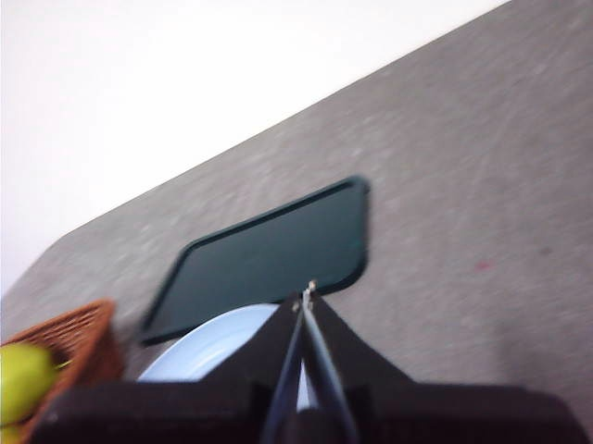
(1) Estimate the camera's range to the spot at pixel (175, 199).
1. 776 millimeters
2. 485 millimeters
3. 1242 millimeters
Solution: 1.
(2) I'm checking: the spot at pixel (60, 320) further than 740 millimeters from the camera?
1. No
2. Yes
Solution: 1.
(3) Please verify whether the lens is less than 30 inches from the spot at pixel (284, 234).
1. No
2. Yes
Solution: 2.
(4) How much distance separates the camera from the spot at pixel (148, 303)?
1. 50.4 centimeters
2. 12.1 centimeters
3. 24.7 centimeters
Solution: 1.
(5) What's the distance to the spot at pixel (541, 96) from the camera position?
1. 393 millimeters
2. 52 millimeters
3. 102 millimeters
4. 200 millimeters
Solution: 1.
